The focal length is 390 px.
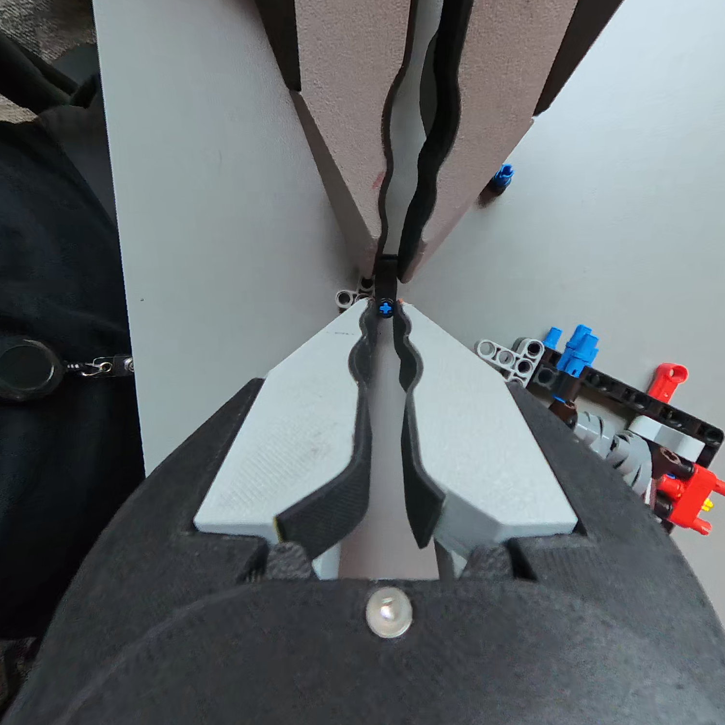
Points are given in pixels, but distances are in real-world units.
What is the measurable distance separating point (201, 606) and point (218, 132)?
173mm

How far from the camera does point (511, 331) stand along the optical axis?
6.31 inches

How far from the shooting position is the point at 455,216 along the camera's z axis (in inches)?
4.63

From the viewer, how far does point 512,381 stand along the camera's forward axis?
15.0 cm

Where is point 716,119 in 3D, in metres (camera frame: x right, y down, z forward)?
(0.141, -0.097, 0.141)

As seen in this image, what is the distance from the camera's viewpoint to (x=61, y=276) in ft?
0.761

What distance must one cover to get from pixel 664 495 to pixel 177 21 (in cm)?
26.8

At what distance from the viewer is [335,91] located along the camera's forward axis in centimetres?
9.0

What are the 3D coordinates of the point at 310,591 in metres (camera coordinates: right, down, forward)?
(-0.006, 0.030, 0.054)

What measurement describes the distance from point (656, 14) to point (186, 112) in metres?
0.192

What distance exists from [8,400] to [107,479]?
0.076m

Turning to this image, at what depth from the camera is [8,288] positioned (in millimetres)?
207

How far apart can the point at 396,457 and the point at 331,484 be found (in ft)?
0.344

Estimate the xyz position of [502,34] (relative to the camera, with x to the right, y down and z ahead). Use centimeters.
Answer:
(3.2, -7.5, 8.3)

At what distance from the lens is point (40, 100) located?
0.369m

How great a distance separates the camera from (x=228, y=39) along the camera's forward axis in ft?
0.517

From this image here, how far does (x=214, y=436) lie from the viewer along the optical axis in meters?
0.083

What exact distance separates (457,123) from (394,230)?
6.4cm
